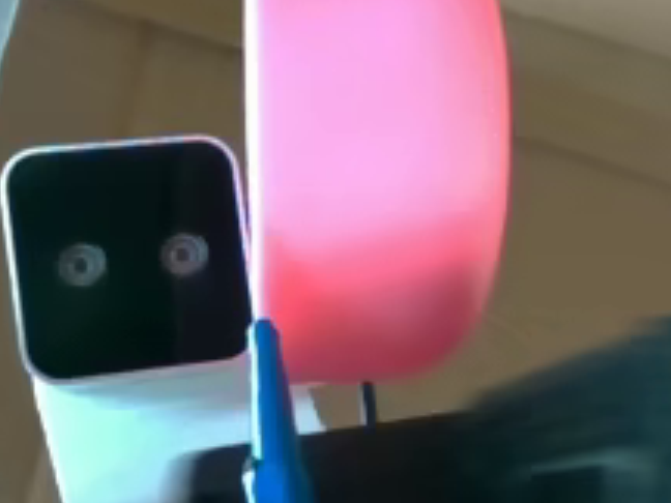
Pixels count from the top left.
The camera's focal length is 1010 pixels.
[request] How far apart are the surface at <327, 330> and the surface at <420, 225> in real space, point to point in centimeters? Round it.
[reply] 2 cm.
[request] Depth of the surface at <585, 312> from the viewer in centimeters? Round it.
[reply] 90 cm.
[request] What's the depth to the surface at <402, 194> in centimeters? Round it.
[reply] 13 cm.
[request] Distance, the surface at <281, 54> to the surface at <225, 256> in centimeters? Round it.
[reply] 7 cm.
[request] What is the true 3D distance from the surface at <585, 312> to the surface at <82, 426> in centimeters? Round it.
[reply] 77 cm.
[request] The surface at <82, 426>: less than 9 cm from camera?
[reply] No.
